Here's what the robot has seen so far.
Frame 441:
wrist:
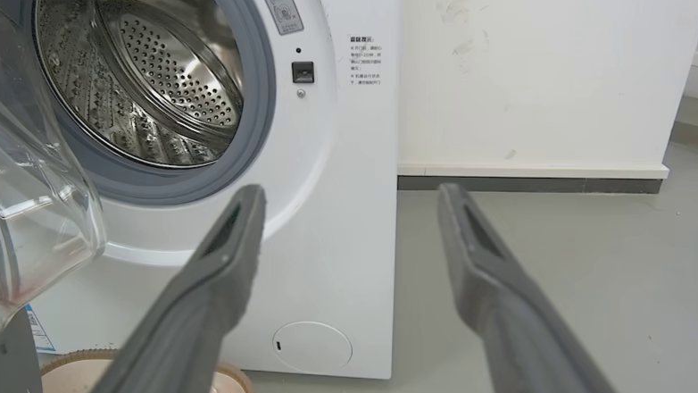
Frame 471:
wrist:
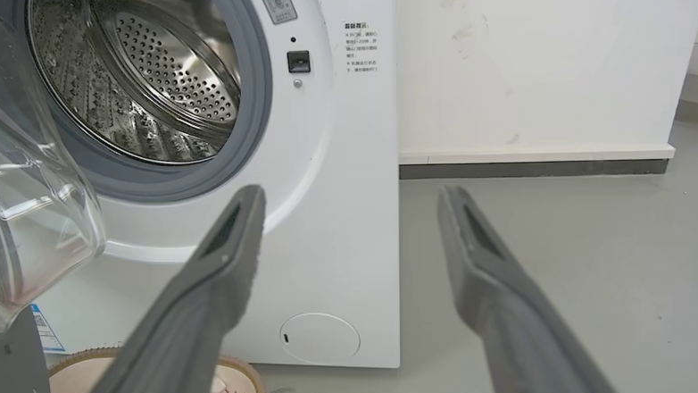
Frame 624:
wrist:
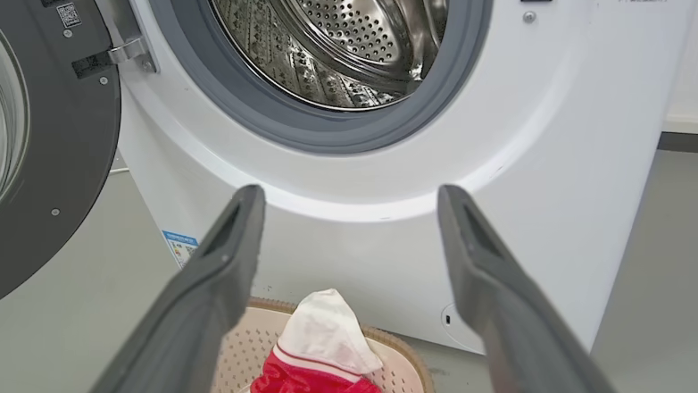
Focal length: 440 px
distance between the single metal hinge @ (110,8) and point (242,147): 202 millimetres
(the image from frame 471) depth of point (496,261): 86 millimetres
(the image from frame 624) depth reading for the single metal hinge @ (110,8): 447 millimetres
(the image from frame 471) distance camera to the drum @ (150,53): 826 millimetres
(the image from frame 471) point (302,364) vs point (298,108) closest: point (298,108)
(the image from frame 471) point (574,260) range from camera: 872 millimetres
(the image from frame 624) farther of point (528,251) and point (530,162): point (528,251)
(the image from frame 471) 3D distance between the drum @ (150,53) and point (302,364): 632 millimetres
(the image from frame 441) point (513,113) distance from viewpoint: 1037 millimetres
